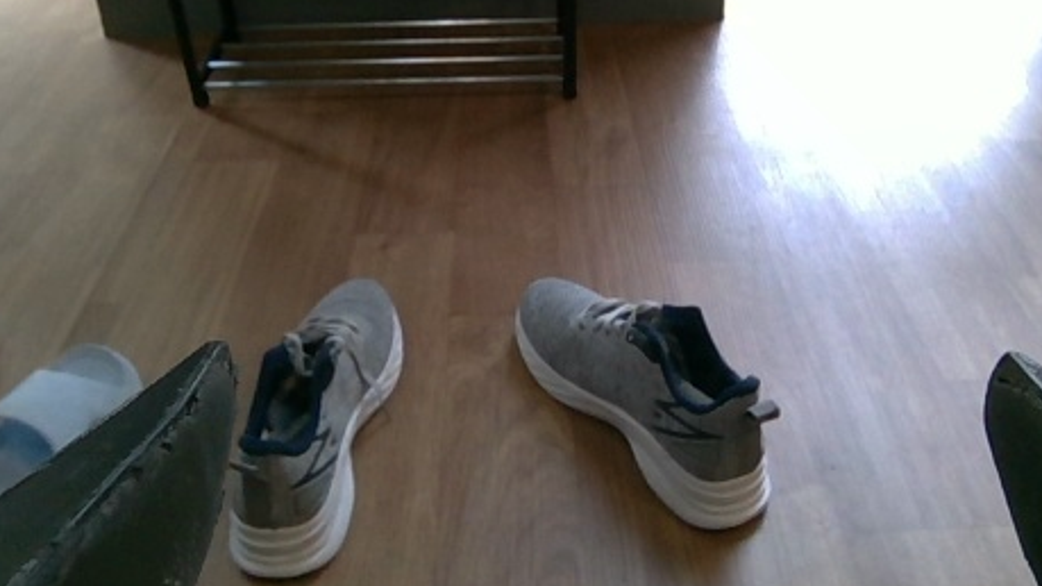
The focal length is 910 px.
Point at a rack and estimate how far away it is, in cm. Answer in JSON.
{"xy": [450, 48], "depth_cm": 132.2}
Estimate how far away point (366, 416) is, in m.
0.72
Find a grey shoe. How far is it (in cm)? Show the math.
Pixel: (641, 366)
Edge pixels: (548, 280), (768, 488)
Apparent size = √((768 − 548)² + (488 − 280)²) = 303 px
Real size ≈ 24.1 cm
Depth = focal length × real size / apparent size = 910 × 24.1 / 303 = 72.4 cm
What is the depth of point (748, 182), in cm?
101.3
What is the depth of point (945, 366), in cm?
77.5
